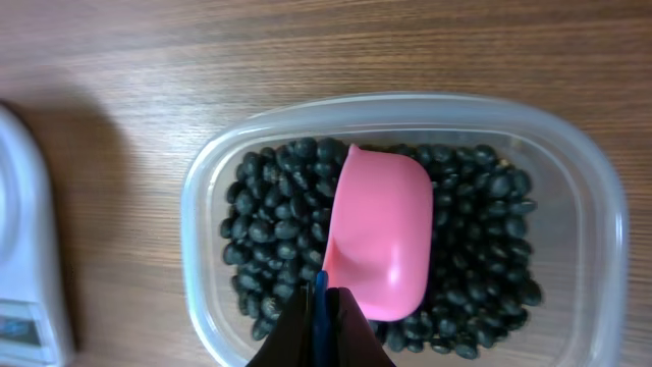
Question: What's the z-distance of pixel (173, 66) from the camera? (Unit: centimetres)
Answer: 21.8 centimetres

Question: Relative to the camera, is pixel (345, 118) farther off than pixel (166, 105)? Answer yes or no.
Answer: no

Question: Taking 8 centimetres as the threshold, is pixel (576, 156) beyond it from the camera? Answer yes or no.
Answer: yes

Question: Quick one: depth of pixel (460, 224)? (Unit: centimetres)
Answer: 14.9 centimetres

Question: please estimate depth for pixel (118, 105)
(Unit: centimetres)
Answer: 23.3 centimetres

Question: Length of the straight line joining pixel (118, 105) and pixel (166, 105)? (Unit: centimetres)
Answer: 4.1 centimetres

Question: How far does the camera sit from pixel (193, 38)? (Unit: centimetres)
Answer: 21.2 centimetres

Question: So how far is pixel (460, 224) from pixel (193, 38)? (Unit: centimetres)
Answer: 19.5 centimetres

